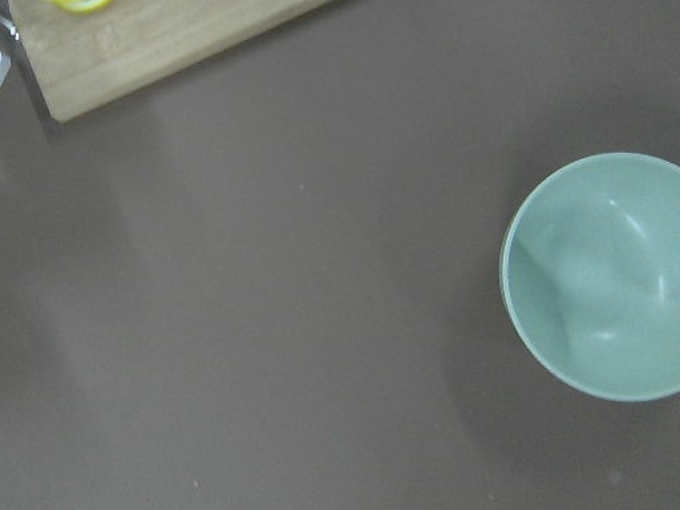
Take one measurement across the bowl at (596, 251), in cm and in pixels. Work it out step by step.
Physical span ≈ 13.9 cm
Edge pixels: (596, 156), (596, 396)
Span in pixels = 396 - 156 = 240 px
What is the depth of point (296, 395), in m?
0.403
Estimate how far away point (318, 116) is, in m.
0.415
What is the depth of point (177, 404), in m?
0.407
